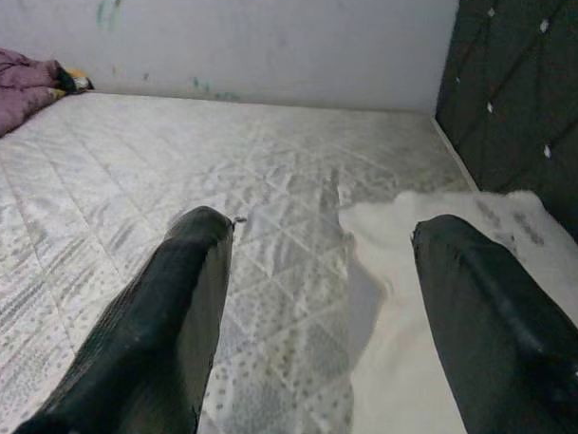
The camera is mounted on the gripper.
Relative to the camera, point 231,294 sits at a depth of 59.7 cm.
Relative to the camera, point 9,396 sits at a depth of 45.6 cm.
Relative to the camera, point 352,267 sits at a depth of 52.7 cm.
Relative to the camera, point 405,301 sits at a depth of 41.5 cm.
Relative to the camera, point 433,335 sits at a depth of 9.5 cm.
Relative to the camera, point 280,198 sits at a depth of 83.0 cm.
